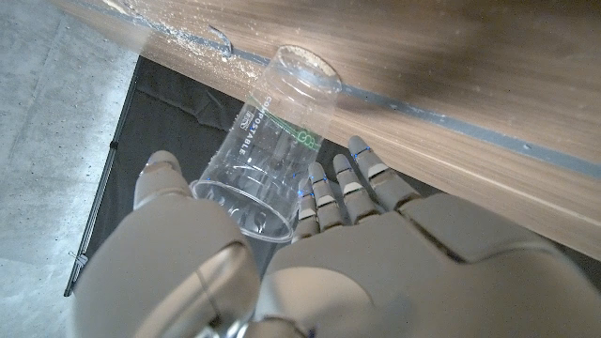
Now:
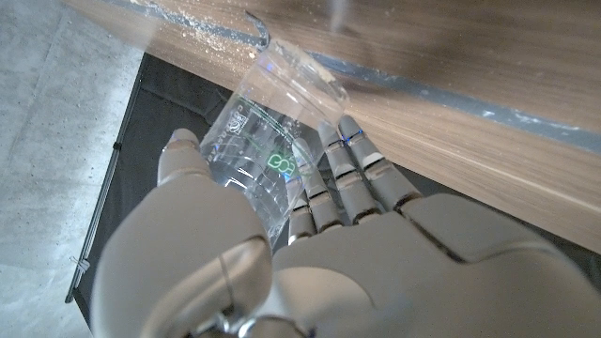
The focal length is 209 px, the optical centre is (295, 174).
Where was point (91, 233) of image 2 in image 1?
[89, 229]
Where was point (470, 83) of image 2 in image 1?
[369, 82]
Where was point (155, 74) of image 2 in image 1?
[149, 76]
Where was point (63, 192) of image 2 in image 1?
[62, 190]
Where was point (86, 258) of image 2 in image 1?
[84, 253]
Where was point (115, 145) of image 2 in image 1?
[111, 144]
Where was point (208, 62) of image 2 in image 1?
[194, 65]
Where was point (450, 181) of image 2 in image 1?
[409, 171]
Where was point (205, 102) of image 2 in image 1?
[196, 102]
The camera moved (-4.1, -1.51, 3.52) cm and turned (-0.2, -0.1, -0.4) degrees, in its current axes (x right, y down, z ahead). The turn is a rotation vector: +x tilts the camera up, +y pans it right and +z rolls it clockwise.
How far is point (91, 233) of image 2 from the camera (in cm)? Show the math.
Same point in image 1: (89, 229)
Lens distortion: small
Without the rotation = (89, 229) rotated by (0.2, 0.1, 0.4) degrees = (90, 227)
Disparity in y = 227 − 233 = -6 px, too small to triangulate
Estimated depth ≈ 81.6 cm
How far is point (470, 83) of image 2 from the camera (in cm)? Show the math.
Same point in image 1: (369, 82)
Lens distortion: small, but non-square pixels can throw off triangulation
Estimated depth ≈ 11.2 cm
